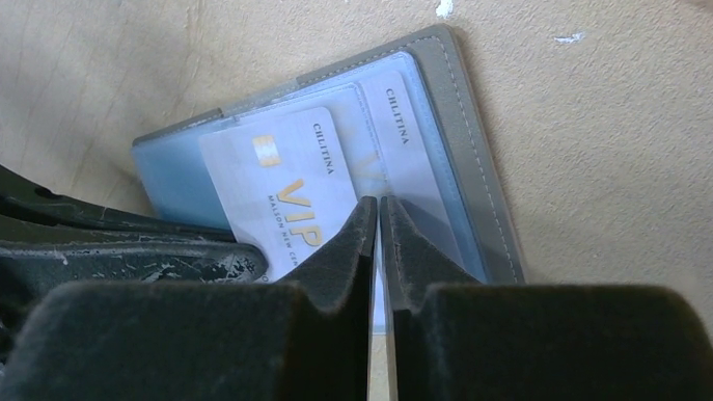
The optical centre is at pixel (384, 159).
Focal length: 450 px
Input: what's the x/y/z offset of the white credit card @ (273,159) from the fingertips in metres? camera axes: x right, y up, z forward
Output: (-0.038, 0.015, 0.011)
